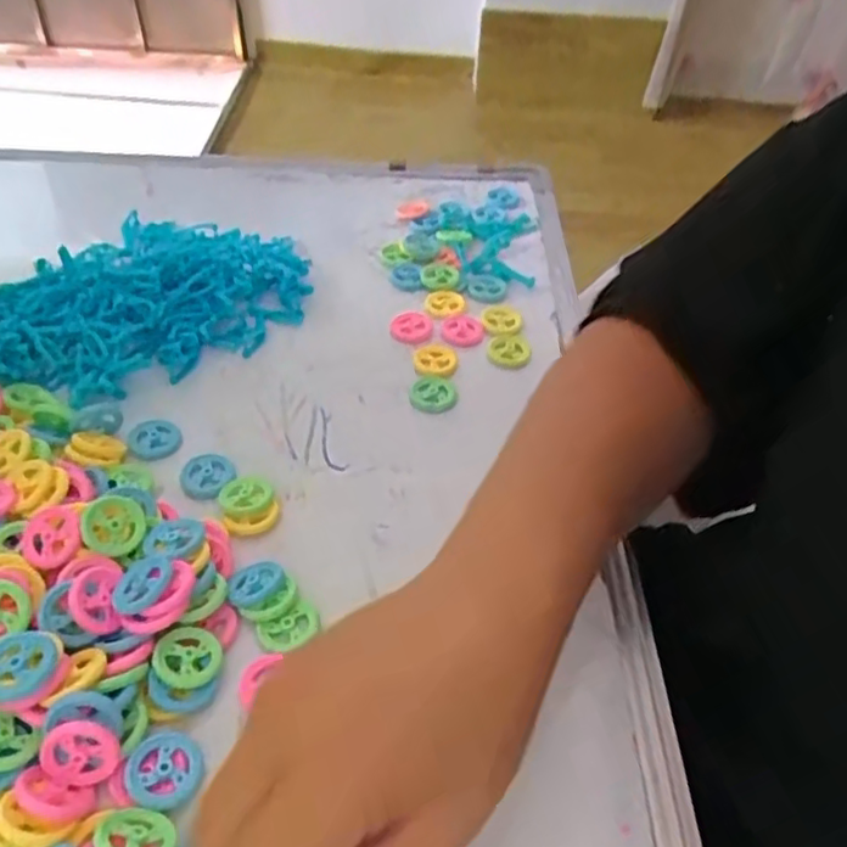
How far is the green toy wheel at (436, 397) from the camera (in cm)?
48.5
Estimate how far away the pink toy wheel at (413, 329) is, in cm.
53.3
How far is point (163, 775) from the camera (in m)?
0.299
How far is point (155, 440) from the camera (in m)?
0.447
